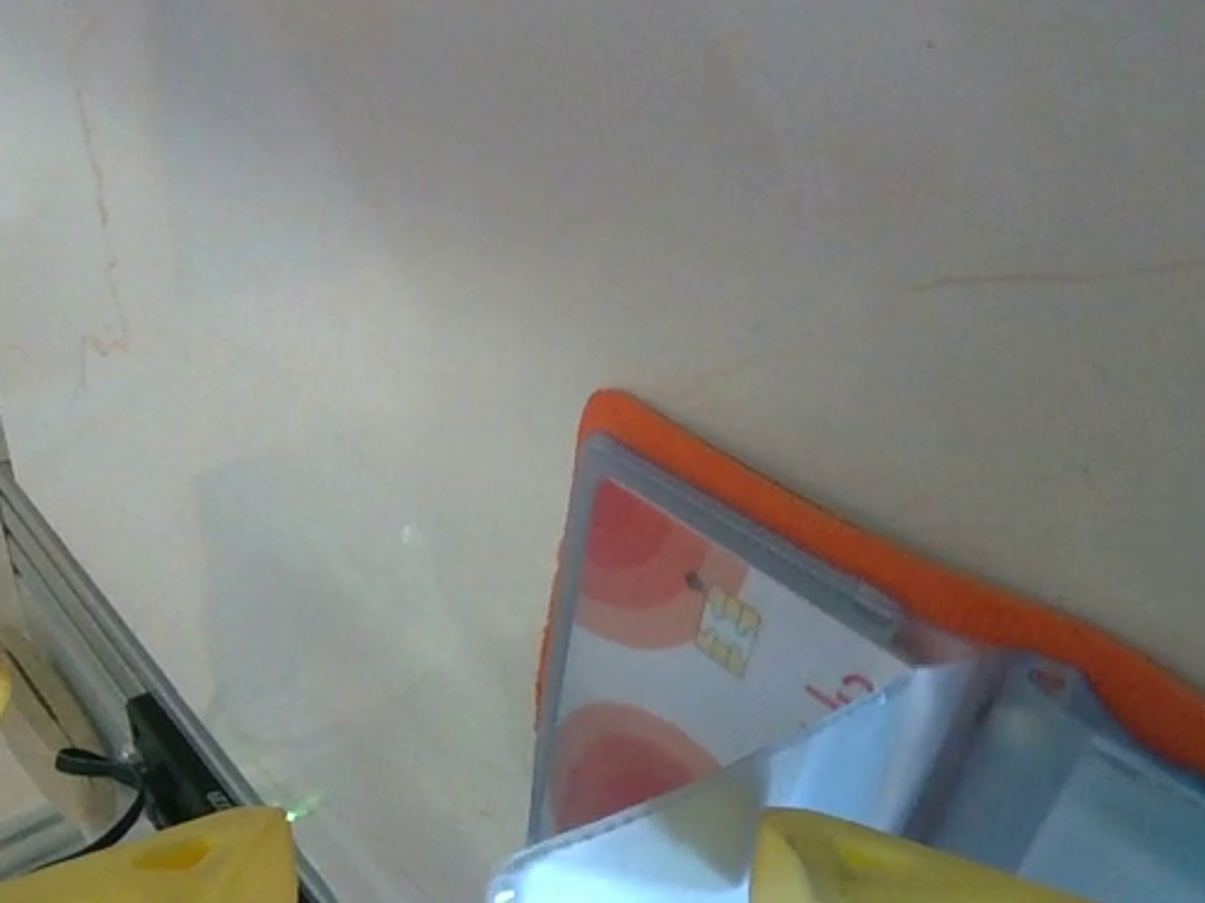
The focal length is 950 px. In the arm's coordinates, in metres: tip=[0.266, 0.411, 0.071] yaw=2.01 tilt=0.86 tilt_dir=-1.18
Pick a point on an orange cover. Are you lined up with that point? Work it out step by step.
Orange cover: at (1160, 711)
Where the gripper would land if lowered straight down: (811, 666)
Error right in the picture: about 0.037 m
Error up in the picture: about 0.013 m, ignoring height (the point only appears below the landing spot because of the viewpoint)
Picture right, in the arm's axes = (cos(yaw), sin(yaw)) = (cos(2.01), sin(2.01)) = (-0.425, 0.905)
Picture up, in the arm's axes = (-sin(yaw), cos(yaw)) = (-0.905, -0.425)
Move = error right * picture right + error up * picture up = 0.037 * (-0.425, 0.905) + 0.013 * (-0.905, -0.425) = (-0.027, 0.028) m
Goal = tip + move = (0.266, 0.411) + (-0.027, 0.028) = (0.239, 0.439) m
Distance to move = sqrt((-0.027)^2 + 0.028^2) = 0.039 m
Lined up (within 0.02 m)? 0.039 >= 0.02, so no
